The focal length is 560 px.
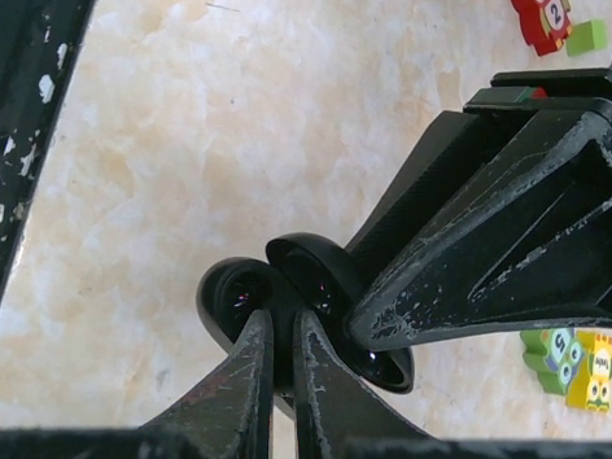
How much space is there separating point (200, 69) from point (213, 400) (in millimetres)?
231

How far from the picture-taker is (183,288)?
0.906 ft

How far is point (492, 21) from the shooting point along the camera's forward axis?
0.45 metres

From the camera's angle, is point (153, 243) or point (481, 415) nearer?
point (153, 243)

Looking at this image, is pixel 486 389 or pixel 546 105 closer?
pixel 546 105

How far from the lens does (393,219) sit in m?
0.17

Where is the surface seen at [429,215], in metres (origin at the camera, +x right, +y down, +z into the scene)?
(0.039, -0.004, 0.178)

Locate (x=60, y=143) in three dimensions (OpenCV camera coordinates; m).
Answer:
(-0.107, -0.037, 0.243)

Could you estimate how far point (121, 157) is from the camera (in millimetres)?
259

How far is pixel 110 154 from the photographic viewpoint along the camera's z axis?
0.842 ft

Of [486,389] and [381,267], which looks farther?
[486,389]

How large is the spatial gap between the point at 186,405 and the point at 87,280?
7.07 inches

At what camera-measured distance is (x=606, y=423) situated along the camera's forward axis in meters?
0.55

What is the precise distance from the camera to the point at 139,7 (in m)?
0.27

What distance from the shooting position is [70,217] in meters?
0.24

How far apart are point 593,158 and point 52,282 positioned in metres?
0.21

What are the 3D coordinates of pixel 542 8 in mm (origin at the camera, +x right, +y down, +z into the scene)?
(192, -179, 459)

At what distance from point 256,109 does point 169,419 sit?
0.24 meters

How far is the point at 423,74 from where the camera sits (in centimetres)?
39.3

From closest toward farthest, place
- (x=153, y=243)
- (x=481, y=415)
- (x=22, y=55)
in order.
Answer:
(x=22, y=55)
(x=153, y=243)
(x=481, y=415)

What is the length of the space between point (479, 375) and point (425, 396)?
2.43 inches

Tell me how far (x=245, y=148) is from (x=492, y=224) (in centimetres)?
17.6

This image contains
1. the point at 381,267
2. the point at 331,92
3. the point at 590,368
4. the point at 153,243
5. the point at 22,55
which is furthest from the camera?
the point at 590,368
